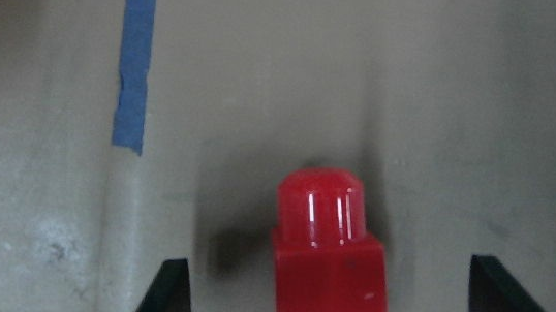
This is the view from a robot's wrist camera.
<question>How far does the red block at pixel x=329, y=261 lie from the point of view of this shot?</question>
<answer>Roughly 13.6 centimeters.</answer>
